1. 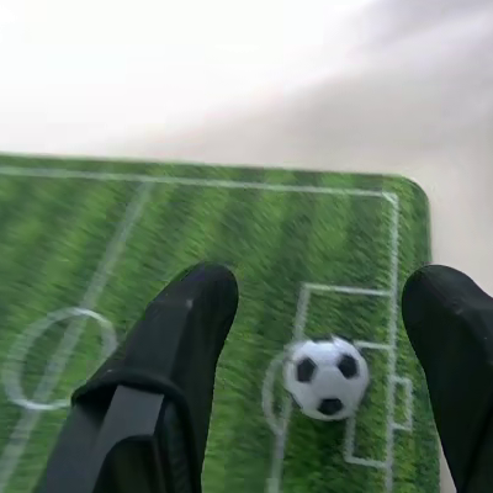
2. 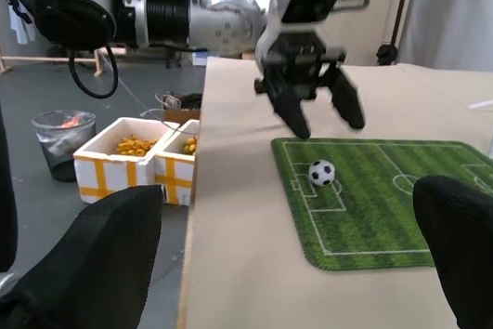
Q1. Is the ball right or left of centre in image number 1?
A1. right

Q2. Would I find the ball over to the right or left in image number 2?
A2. right

